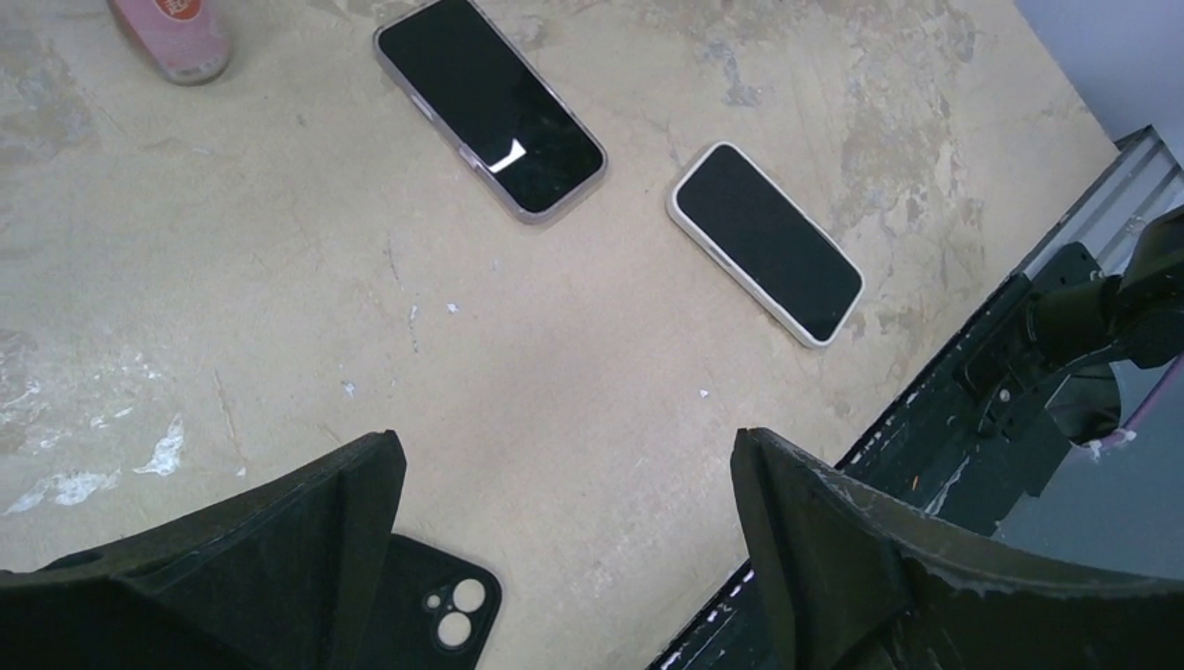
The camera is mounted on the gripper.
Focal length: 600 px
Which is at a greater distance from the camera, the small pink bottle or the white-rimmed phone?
the white-rimmed phone

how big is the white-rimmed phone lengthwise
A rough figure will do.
around 15 cm

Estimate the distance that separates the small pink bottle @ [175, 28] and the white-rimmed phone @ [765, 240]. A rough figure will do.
around 35 cm

